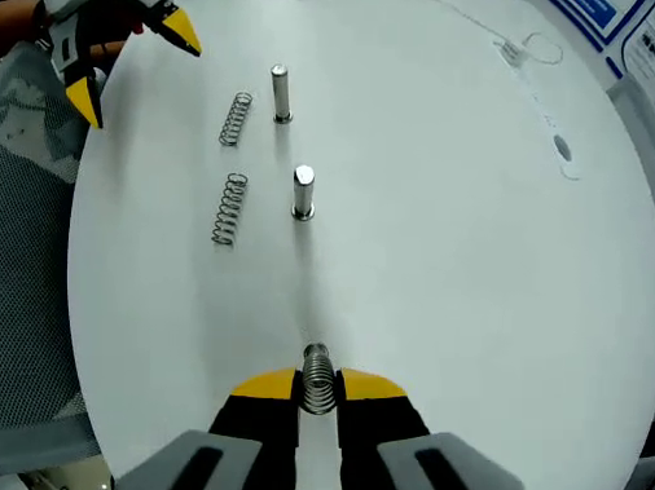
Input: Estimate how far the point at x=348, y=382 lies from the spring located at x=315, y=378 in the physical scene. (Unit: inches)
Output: ~0.8 inches
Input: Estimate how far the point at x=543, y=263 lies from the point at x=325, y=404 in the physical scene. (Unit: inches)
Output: ~9.7 inches
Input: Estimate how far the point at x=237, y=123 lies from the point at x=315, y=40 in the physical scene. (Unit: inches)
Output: ~5.8 inches
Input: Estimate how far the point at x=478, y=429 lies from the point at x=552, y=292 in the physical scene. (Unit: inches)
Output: ~6.0 inches
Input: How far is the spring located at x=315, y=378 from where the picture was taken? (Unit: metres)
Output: ~0.111 metres
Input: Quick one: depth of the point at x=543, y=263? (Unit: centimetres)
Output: ~21.2 centimetres
